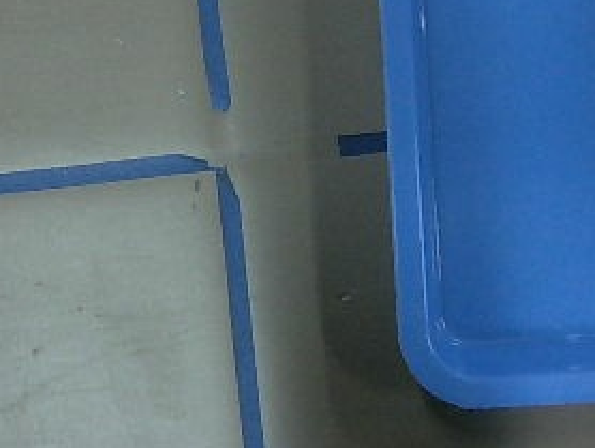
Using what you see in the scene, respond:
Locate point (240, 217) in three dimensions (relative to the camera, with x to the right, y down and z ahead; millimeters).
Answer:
(-28, -3, 491)

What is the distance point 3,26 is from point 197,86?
0.100m

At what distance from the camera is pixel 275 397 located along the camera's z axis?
1.648 ft

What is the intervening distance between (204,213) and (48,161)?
0.265ft

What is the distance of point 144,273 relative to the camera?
494mm

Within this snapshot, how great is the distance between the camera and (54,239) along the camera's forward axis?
19.35 inches

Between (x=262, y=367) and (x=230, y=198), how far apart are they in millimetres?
85

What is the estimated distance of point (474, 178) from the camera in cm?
48.8

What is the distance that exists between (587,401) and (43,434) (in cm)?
26.3

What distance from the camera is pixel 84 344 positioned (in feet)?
1.634

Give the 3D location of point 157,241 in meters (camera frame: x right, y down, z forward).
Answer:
(-0.069, 0.008, 0.492)

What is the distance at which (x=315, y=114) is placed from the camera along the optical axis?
1.592 ft

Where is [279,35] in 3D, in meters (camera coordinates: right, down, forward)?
(-0.009, -0.092, 0.480)

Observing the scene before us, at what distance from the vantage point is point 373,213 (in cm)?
49.1

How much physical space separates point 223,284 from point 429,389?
0.111 metres

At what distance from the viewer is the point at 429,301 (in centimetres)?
46.8

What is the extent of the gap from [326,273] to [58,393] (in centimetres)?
14.4

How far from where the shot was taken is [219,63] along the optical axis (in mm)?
482
